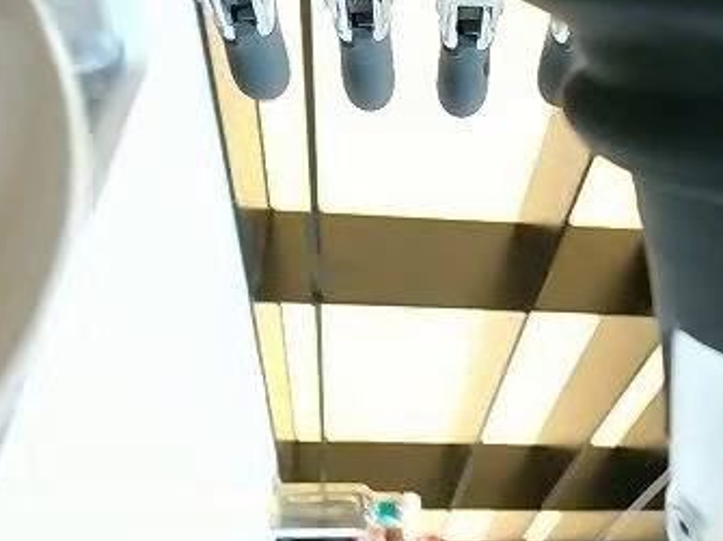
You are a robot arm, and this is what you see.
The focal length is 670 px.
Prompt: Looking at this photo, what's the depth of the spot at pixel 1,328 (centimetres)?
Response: 14.2

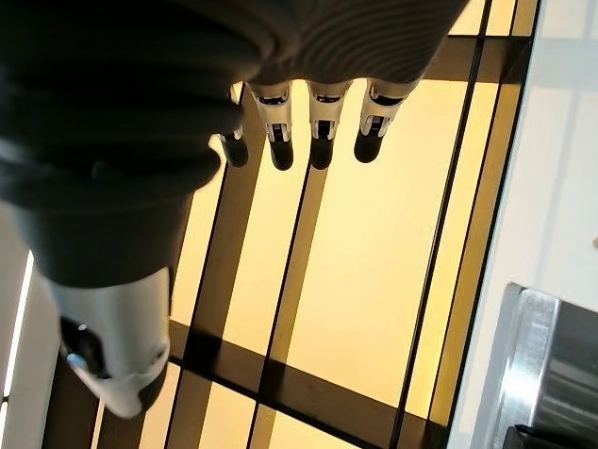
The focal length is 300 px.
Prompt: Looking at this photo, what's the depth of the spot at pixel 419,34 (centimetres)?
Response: 7.6

